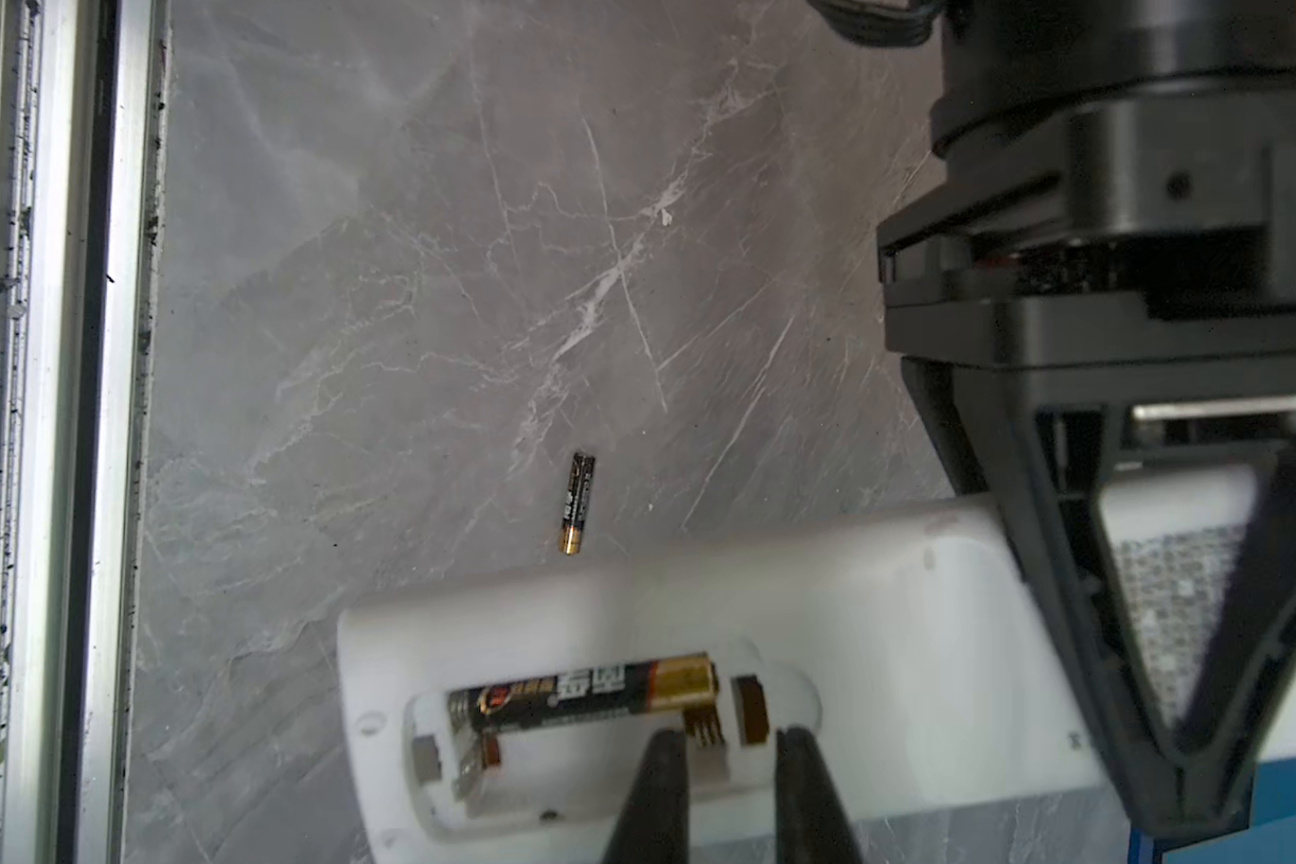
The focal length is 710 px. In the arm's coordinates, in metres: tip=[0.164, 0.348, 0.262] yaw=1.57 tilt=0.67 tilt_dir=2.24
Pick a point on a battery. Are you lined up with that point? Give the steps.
Battery: pixel (680, 681)
Going straight down, the gripper lands at: (644, 672)
Error right in the picture ≈ 0.005 m
Error up in the picture ≈ -0.002 m
Picture right, in the arm's axes = (cos(yaw), sin(yaw)) = (cos(1.57), sin(1.57)) = (0.001, 1.000)
Picture up, in the arm's axes = (-sin(yaw), cos(yaw)) = (-1.000, 0.001)
Move = error right × picture right + error up × picture up = 0.005 × (0.001, 1.000) + (-0.002) × (-1.000, 0.001) = (0.002, 0.005) m
Target = tip + move = (0.164, 0.348) + (0.002, 0.005) = (0.166, 0.353) m
Length of the move = √(0.002² + 0.005²) = 0.005 m
Lined up (within 0.02 m)? 0.005 < 0.02, so yes
